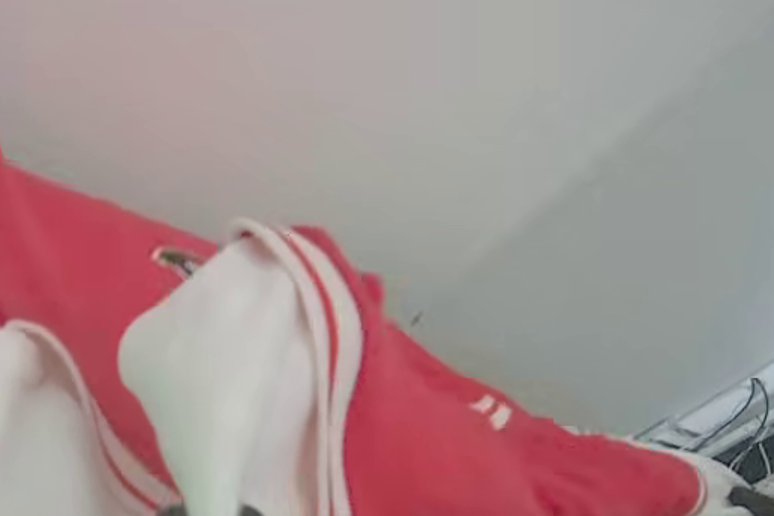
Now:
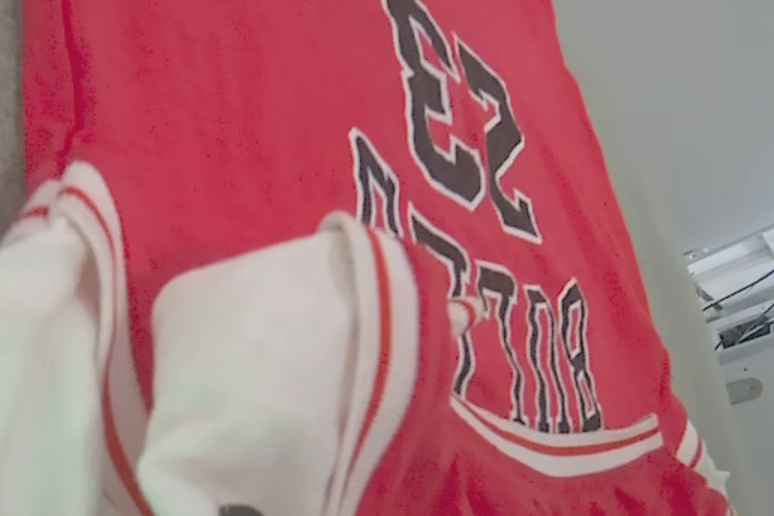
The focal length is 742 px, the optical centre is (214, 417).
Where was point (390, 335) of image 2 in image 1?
moved
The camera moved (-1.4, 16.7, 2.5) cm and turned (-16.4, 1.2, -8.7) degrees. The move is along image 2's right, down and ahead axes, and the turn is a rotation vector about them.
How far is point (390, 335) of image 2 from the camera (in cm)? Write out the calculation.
Match in image 1: it moved, so can't triangulate
Estimated depth ~ 11.3 cm
